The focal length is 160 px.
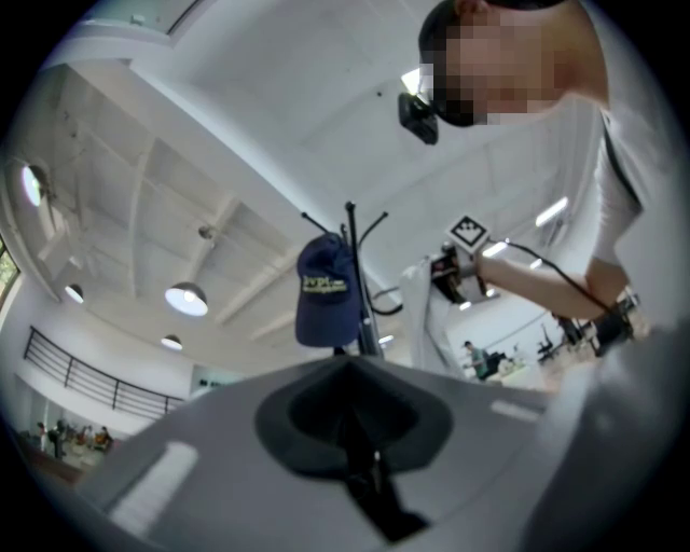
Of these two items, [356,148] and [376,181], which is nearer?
[356,148]

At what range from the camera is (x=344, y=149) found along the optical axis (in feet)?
6.17

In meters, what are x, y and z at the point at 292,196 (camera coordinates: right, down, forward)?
(-0.342, -0.504, 0.942)

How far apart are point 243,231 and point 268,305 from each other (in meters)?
2.22

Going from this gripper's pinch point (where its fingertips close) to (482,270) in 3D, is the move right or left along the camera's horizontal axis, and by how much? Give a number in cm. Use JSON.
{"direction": "right", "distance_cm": 22.3}

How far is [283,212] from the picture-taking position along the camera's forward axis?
0.89 meters

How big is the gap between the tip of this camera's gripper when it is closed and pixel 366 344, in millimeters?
222

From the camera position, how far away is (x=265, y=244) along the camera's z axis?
9.170ft

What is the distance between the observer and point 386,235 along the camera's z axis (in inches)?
121.75

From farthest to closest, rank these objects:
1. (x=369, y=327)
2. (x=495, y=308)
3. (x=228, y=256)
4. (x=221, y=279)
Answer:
(x=495, y=308) → (x=221, y=279) → (x=228, y=256) → (x=369, y=327)

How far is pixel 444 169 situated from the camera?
2.15 meters

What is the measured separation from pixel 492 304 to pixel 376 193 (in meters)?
5.71

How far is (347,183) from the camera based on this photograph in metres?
2.27

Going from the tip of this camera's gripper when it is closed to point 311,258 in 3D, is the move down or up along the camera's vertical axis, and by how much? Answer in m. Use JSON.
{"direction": "up", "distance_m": 0.086}

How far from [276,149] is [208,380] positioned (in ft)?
21.91

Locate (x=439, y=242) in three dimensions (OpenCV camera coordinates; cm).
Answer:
(209.9, -77.2, 335.3)

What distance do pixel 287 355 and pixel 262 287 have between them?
152.71 inches

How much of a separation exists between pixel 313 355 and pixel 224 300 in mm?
3993

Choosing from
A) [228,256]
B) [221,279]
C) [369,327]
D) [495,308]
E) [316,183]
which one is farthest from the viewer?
[495,308]

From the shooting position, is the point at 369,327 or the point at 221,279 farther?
the point at 221,279

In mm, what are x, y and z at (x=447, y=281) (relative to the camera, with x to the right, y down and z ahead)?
(194, 11, 282)

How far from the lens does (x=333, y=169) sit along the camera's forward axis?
207.7 cm

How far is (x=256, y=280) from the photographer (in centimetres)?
341.8

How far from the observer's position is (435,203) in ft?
8.62

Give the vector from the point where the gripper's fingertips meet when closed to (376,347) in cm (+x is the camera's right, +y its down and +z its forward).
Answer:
(5.3, 9.2, 20.1)

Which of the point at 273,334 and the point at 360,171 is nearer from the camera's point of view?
the point at 360,171

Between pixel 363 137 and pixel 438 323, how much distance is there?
96.90 inches
